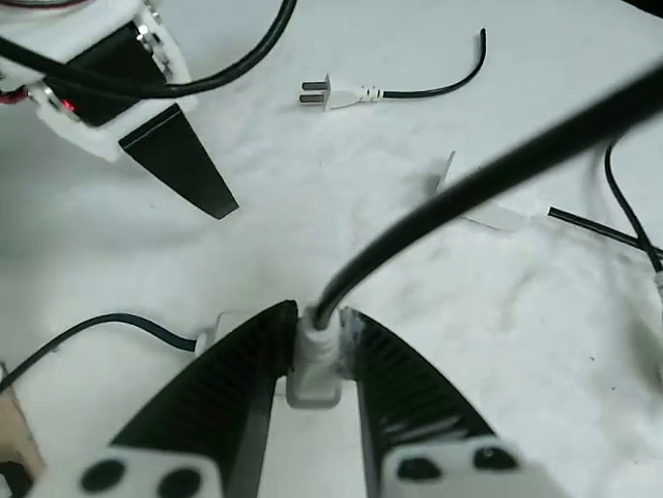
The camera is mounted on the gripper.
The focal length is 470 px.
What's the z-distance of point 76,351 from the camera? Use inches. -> Approx. 8.4 inches.
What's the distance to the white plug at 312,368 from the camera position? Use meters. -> Approx. 0.122 meters.
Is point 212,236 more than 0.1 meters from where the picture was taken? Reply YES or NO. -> YES.
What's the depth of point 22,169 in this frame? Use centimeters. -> Approx. 28.0 centimeters.
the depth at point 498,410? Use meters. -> Approx. 0.200 meters.
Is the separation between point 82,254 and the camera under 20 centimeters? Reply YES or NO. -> NO.
